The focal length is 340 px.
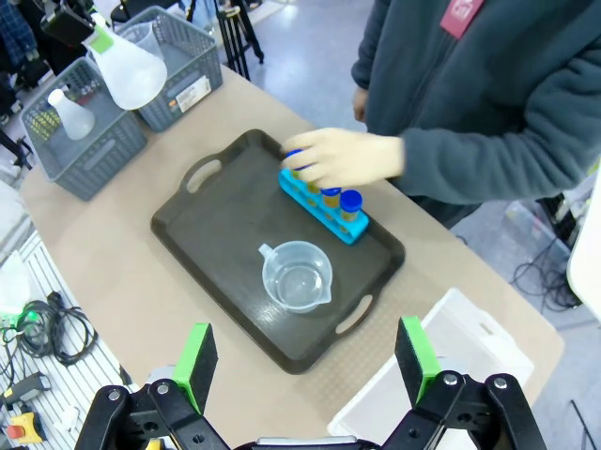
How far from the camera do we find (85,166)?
0.570 metres

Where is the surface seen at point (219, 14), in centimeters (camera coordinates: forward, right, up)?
(119.9, -34.4, 90.8)

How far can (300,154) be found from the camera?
0.429m

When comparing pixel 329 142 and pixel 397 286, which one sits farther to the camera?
pixel 397 286

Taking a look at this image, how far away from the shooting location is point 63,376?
2.120ft

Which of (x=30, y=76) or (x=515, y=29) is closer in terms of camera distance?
(x=515, y=29)

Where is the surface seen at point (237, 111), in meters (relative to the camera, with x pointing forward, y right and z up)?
(0.703, -0.140, 0.262)

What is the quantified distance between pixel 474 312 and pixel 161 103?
0.697 m

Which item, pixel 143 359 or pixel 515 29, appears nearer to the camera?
pixel 515 29

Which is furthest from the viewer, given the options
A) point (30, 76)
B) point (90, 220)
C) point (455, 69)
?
point (30, 76)

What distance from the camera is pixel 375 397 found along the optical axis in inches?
20.12

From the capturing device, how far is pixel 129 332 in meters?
0.554

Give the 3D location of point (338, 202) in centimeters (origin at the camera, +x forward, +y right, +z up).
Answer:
(53.5, 5.9, 4.6)

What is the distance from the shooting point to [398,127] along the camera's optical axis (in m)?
0.631

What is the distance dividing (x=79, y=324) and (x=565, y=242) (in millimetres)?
1990

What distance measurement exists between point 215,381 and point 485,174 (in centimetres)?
52.1

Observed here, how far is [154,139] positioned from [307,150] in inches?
17.11

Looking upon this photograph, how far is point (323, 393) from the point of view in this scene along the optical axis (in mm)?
514

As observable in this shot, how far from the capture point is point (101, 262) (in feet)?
1.965

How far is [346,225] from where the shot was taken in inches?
21.34

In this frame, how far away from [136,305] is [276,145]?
15.78 inches

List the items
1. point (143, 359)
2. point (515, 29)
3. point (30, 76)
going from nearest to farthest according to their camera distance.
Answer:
1. point (515, 29)
2. point (143, 359)
3. point (30, 76)

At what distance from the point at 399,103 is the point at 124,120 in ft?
1.725
